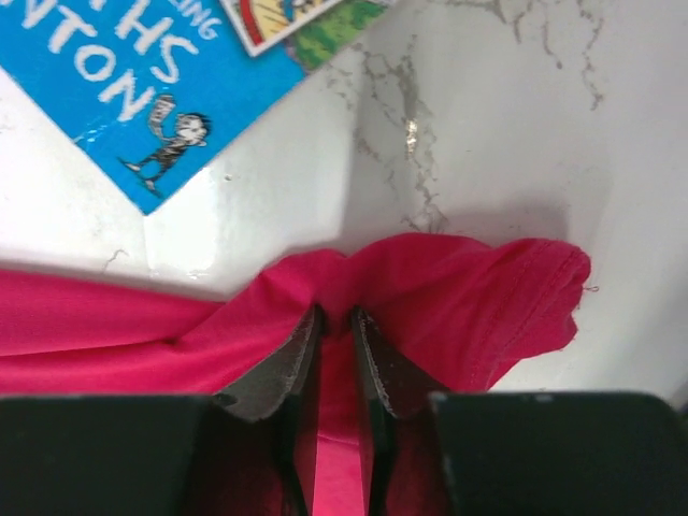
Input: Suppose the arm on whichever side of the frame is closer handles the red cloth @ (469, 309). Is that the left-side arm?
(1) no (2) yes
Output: 1
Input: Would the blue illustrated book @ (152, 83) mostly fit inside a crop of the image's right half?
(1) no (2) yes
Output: 1
